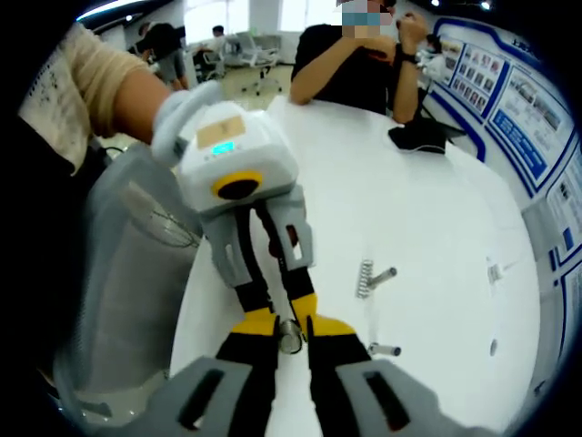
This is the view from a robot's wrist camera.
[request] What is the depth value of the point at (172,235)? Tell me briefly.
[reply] 28.6 centimeters.
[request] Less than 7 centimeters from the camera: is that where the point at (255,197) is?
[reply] No
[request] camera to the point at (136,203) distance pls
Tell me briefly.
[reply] Looks like 21.8 centimeters.
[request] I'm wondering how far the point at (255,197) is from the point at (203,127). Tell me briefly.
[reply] 6.2 centimeters
